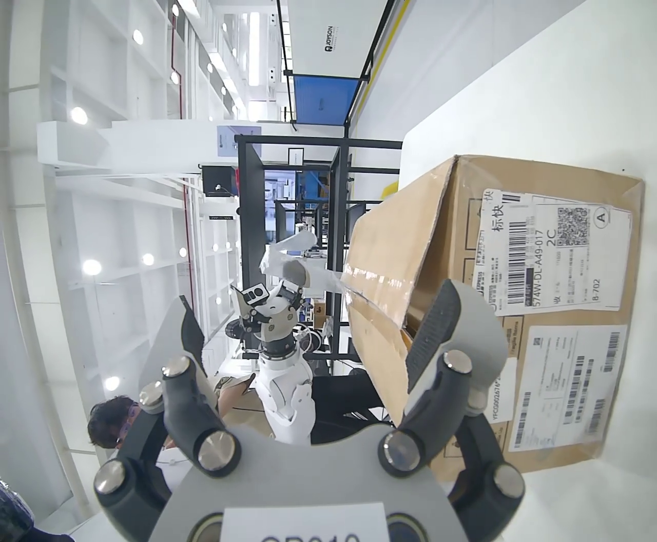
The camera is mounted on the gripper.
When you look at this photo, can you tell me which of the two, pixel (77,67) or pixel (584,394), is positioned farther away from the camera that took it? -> pixel (77,67)
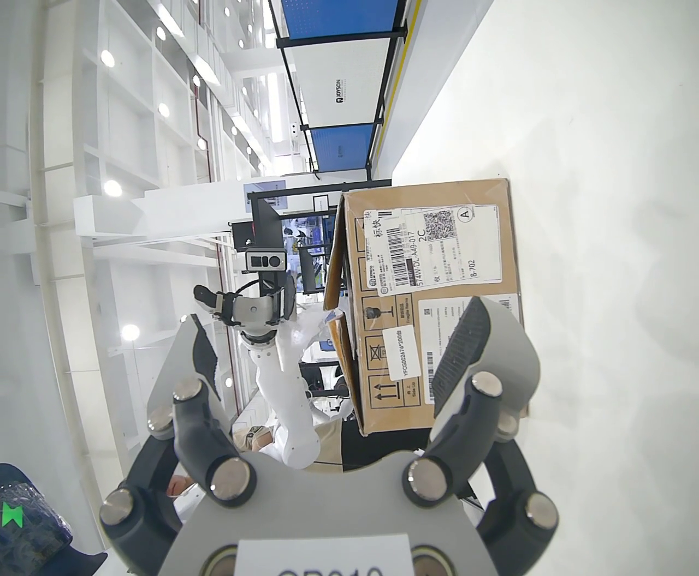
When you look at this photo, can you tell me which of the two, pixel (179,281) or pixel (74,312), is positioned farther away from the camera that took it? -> pixel (179,281)
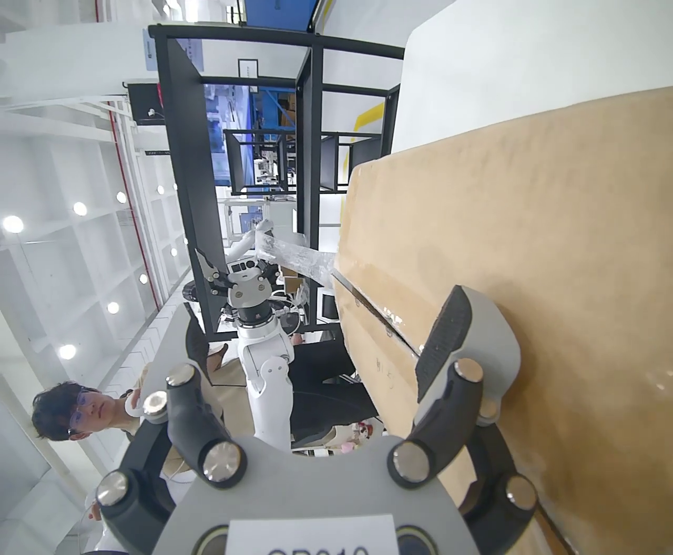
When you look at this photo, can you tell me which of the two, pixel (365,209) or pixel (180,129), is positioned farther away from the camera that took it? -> pixel (180,129)
